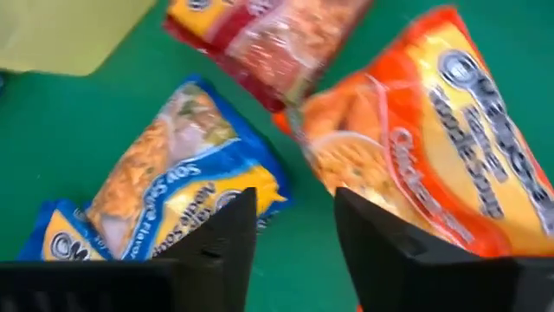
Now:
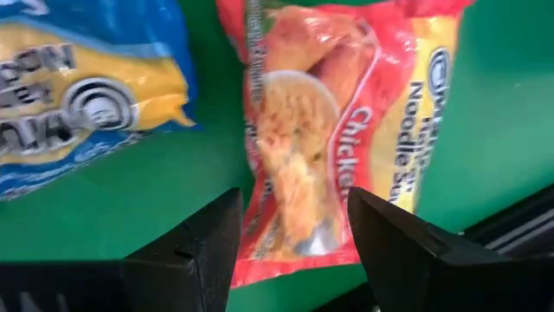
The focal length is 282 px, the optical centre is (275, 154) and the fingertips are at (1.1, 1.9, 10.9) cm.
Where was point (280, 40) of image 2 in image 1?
[312, 122]
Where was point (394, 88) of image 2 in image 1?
[415, 104]
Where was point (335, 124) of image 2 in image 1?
[383, 154]
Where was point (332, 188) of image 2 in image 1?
[414, 205]
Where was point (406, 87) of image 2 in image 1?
[427, 98]
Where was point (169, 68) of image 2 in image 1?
[259, 170]
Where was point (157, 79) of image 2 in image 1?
[255, 179]
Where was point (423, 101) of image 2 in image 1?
[454, 99]
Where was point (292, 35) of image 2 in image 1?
[317, 115]
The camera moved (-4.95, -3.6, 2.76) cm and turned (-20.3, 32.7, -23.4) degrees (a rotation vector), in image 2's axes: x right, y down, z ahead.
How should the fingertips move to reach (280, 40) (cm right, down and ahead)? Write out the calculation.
Match in image 1: (312, 122)
Lens distortion: small
With the camera's turn undone = (312, 122) rotated by (20.3, -32.7, 23.4) degrees = (177, -11)
Shift in x = 177 - 280 = -103 px
Pixels from centre = 177 - 275 = -98 px
Depth = (focal length * move right - pixels from centre * move ahead) / shift = (282 * (-4.95) - (-98) * 2.76) / (-103) = (-1395.9 - (-270.48)) / (-103) = -1125.42 / (-103) = 10.9 cm
Right of the camera = (x - centre x) * depth / focal length = (280 - 275) * 10.9 / 282 = 0.2 cm
Down from the camera = (y - centre y) * depth / focal length = (40 - 154) * 10.9 / 282 = -4.4 cm
Offset = (right, down, depth) - fingertips = (0.2, -4.4, 10.9) - (1.1, 1.9, 10.9) = (-0.9, -6.3, 0.0) cm
Would closing now pinch that exact spot? no
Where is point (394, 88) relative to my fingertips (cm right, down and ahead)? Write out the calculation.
Match in image 1: (415, 104)
Lens distortion: small
With the camera's turn undone = (415, 104) rotated by (20.3, -32.7, 23.4) degrees = (280, 32)
Shift in x = 280 - 394 = -114 px
Pixels from centre = 280 - 275 = 5 px
Depth = (focal length * move right - pixels from centre * move ahead) / shift = (282 * (-4.95) - 5 * 2.76) / (-114) = (-1395.9 - 13.8) / (-114) = -1409.7 / (-114) = 12.4 cm
Right of the camera = (x - centre x) * depth / focal length = (394 - 275) * 12.4 / 282 = 5.2 cm
Down from the camera = (y - centre y) * depth / focal length = (88 - 154) * 12.4 / 282 = -2.9 cm
Offset = (right, down, depth) - fingertips = (5.2, -2.9, 12.4) - (1.1, 1.9, 10.9) = (4.1, -4.8, 1.5) cm
Would closing now pinch that exact spot? no
